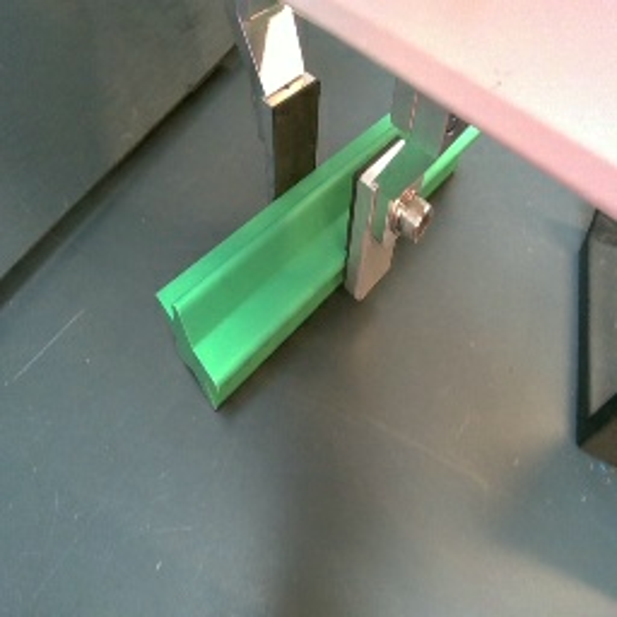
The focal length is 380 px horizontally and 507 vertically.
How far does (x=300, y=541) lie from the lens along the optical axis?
0.366 ft

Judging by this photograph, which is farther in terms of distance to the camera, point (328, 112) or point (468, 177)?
point (328, 112)

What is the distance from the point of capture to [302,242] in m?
0.145

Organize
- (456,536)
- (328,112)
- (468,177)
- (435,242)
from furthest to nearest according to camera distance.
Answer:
(328,112) → (468,177) → (435,242) → (456,536)

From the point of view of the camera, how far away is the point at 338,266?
0.477ft

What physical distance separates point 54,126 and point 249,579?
6.16 inches

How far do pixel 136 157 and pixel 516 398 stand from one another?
19.0cm

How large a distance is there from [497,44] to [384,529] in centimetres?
9.8

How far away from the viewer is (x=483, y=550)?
11.2 centimetres

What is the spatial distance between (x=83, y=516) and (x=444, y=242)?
0.521 ft

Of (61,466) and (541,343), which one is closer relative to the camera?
(61,466)

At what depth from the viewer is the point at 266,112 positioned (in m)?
0.140

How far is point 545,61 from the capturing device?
60 mm

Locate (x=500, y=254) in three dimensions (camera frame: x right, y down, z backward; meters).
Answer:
(0.089, -0.019, -0.167)

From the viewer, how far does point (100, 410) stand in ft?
0.422

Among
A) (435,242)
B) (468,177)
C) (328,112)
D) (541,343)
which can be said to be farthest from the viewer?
(328,112)

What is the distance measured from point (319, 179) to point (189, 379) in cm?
7.4

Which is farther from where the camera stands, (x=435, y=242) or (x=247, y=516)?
(x=435, y=242)

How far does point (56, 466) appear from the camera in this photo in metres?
0.119

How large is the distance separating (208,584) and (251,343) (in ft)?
0.184

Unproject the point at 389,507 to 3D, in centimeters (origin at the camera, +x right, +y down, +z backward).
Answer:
(2.7, 4.6, -11.7)

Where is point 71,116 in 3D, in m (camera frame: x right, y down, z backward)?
(-0.101, -0.064, -0.164)

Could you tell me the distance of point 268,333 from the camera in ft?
0.436
